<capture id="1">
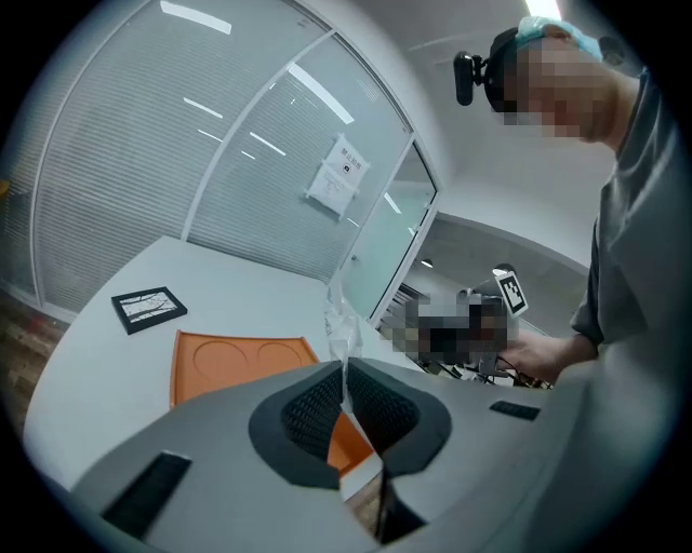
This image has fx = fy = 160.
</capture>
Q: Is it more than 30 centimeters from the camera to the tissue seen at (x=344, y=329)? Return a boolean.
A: False
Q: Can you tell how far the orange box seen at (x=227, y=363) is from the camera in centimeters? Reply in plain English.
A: 19.8 centimeters, roughly.
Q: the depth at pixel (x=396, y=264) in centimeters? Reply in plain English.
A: That's 199.2 centimeters.
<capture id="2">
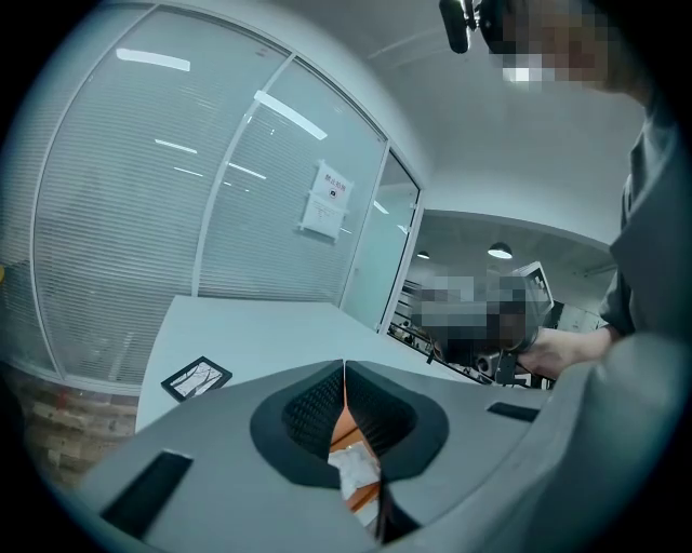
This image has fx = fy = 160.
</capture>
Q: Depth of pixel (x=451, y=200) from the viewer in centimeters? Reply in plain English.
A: Looks like 184.5 centimeters.
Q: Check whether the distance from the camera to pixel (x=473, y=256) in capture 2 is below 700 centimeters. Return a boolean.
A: True
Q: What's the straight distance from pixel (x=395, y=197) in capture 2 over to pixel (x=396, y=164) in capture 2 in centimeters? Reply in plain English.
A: Estimated: 37.1 centimeters.
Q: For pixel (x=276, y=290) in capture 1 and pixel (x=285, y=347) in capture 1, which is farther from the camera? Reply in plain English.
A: The more distant is pixel (x=276, y=290) in capture 1.
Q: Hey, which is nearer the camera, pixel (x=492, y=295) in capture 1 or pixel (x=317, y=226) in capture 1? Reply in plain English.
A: Pixel (x=492, y=295) in capture 1.
